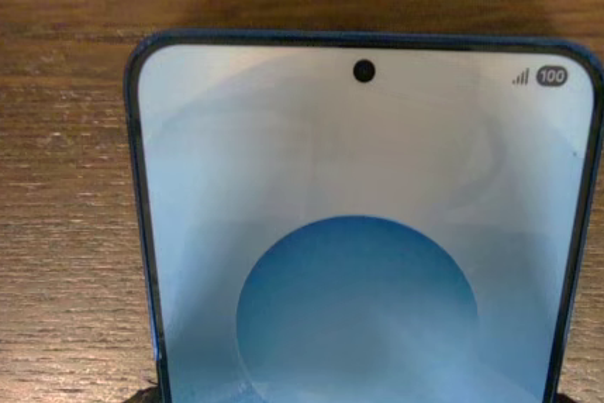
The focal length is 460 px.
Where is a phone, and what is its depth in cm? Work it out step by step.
Position in the image: (366, 162)
Edge pixels: (145, 269), (577, 269)
Size in the image = 577 − 145 = 432 px
True size ≈ 7.3 cm
Depth = focal length × true size ÷ size in the image = 460 × 7.3 ÷ 432 = 7.8 cm
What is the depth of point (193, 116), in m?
0.069
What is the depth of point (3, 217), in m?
0.087
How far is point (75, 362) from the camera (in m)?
0.096
